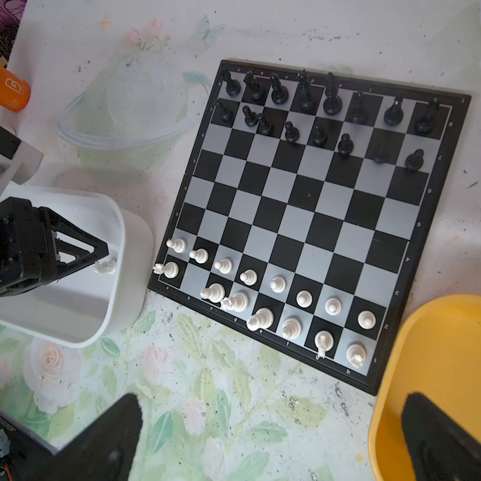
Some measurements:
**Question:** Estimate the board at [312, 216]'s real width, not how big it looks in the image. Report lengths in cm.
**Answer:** 28 cm.

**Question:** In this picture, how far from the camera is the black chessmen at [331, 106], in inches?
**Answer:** 11 in.

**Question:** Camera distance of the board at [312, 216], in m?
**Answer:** 0.29 m.

